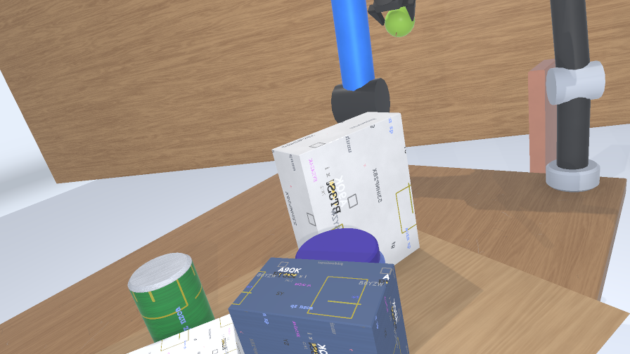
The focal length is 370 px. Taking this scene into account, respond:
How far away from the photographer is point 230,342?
0.37 metres

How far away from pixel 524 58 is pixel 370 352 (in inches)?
108.34

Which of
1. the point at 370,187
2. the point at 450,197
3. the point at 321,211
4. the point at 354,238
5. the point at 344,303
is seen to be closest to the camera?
the point at 344,303

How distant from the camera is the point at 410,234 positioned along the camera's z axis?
538 mm

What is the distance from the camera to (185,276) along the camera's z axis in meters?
0.43

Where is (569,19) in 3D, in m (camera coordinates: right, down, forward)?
(0.376, -0.233, 0.551)

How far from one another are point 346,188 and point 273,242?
0.27m

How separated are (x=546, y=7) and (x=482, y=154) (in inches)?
38.30

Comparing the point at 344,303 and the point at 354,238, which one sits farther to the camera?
the point at 354,238

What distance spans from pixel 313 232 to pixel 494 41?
2.53 m

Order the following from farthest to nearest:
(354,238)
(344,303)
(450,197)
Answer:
(450,197), (354,238), (344,303)

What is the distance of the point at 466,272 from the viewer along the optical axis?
1.584 feet

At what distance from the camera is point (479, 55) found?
2528 mm

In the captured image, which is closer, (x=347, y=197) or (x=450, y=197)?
(x=347, y=197)

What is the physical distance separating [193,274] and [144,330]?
0.15m

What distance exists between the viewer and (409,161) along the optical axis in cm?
264.3

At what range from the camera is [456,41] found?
2539mm

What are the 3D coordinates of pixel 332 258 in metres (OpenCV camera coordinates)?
(0.016, 0.074, 0.338)

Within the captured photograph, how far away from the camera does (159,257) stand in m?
0.47

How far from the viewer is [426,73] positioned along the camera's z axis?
2681mm

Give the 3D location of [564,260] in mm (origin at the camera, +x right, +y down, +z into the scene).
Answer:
(310, 104, 464)

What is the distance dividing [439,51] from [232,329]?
261.7 cm
